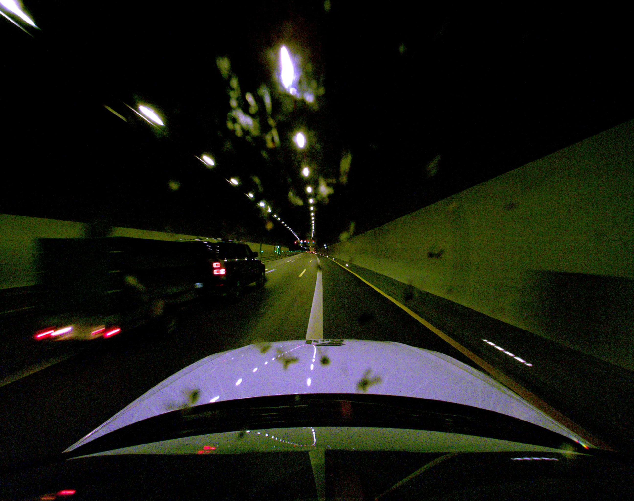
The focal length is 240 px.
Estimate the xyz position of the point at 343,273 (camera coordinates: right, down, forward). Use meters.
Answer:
(1.45, 1.56, 15.52)

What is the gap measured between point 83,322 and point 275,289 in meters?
6.63

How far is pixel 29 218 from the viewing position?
1031 cm

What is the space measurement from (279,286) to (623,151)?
9.57m

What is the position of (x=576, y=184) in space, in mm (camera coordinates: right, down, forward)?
(3813, -946, 3542)

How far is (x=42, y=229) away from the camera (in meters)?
10.9

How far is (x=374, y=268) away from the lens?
16.6 meters

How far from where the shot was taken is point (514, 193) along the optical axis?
15.3 feet

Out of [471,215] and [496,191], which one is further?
[471,215]

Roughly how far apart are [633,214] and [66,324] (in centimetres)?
698

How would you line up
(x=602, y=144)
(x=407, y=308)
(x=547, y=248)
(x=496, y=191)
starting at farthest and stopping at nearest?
(x=407, y=308)
(x=496, y=191)
(x=547, y=248)
(x=602, y=144)

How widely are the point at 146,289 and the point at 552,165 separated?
6.96 meters

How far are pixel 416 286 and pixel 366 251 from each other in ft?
37.9

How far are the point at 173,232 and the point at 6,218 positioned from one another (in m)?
10.9

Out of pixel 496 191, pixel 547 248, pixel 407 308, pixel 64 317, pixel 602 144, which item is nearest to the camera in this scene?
pixel 64 317

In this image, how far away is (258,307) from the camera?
6.47 m

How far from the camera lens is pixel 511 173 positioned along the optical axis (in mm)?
4578

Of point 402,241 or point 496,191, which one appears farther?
point 402,241

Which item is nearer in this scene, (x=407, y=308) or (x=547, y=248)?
(x=547, y=248)

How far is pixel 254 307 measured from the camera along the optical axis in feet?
21.0

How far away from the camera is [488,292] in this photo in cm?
547

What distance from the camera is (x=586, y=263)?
3.52 meters

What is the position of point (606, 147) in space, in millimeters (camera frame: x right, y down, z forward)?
(3699, -1299, 3074)
